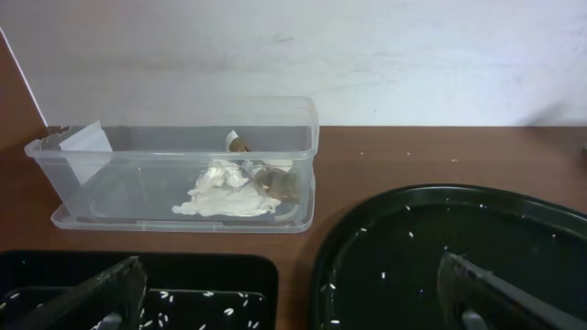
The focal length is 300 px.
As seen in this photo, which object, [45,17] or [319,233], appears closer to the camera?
[319,233]

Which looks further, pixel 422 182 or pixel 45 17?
pixel 45 17

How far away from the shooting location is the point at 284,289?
0.284 m

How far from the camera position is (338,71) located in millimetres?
567

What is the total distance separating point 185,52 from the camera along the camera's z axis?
55.4 cm

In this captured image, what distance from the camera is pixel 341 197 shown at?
0.410 meters

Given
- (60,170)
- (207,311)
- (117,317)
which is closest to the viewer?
(117,317)

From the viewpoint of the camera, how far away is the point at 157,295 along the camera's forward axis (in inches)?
10.82

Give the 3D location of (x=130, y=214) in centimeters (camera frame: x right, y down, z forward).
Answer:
(-19.7, 5.9, 35.6)

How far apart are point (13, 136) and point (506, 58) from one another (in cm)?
94.1

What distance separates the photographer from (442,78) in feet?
1.869

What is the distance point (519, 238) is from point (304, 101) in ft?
1.351

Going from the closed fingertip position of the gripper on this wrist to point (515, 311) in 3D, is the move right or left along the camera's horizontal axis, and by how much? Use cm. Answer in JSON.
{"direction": "right", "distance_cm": 4.8}

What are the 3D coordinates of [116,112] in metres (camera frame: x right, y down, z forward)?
(-0.371, -0.112, 0.616)

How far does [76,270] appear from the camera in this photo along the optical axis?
0.275 metres

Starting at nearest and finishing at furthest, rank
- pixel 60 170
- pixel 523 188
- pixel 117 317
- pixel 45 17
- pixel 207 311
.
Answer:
pixel 117 317 → pixel 207 311 → pixel 60 170 → pixel 523 188 → pixel 45 17

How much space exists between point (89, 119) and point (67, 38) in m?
0.160

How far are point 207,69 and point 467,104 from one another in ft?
1.696

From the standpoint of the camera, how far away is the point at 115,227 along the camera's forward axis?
35.4 cm

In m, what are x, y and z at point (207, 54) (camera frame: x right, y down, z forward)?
(-0.162, -0.208, 0.555)

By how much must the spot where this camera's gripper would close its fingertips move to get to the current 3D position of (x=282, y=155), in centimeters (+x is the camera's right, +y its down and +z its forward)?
(-1.0, -4.4, 20.2)

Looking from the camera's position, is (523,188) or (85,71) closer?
(523,188)

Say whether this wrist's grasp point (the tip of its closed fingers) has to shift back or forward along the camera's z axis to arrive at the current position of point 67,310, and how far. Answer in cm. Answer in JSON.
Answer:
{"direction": "back", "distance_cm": 3.2}

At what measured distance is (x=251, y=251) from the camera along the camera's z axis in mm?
326

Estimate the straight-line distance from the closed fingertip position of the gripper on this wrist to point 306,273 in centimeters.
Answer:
21.9

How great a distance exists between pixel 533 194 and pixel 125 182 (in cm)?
52.8

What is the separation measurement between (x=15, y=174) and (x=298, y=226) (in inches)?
18.13
